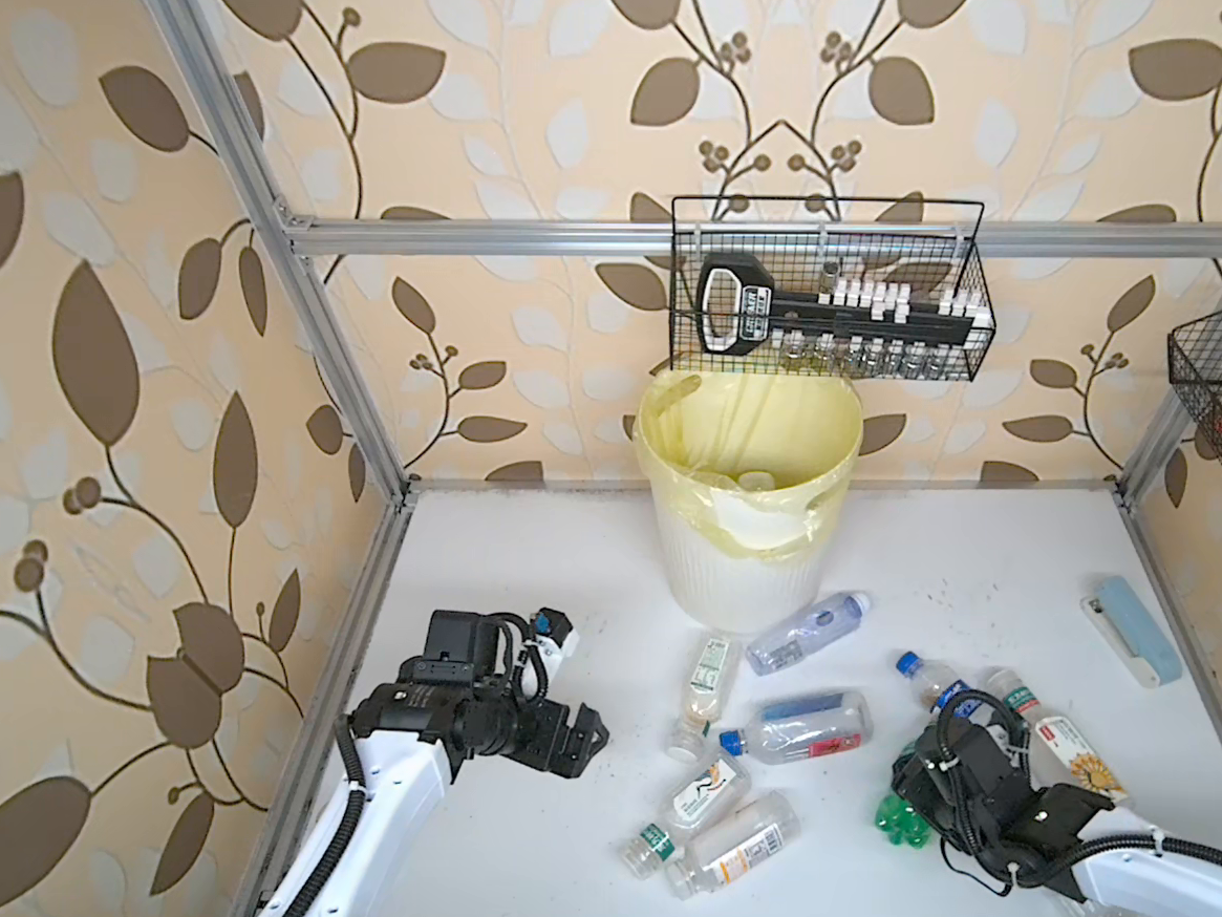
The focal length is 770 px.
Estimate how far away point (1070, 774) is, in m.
0.85
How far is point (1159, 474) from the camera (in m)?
1.20
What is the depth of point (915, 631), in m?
1.06
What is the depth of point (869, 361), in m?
0.89
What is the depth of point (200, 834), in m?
0.83
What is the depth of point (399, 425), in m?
1.18
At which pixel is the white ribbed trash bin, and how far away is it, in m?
(737, 557), 0.880 m
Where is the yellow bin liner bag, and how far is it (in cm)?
(759, 464), 108.3 cm
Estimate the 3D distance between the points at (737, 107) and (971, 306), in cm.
33.2
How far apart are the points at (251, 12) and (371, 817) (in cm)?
81.0
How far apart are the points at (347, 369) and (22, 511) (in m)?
0.52
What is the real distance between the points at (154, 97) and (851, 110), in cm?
70.8
